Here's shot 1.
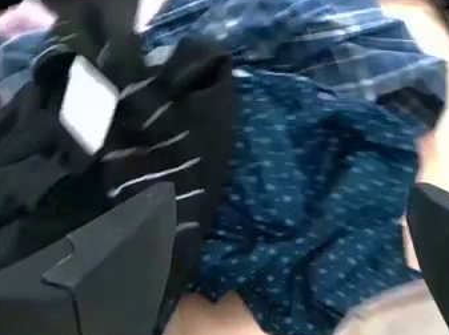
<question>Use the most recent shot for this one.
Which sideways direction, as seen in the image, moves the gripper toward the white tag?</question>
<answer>left</answer>
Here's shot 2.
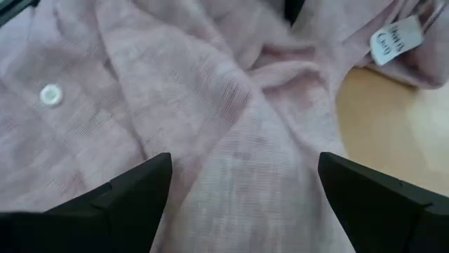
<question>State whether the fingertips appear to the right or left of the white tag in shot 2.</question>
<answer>left</answer>
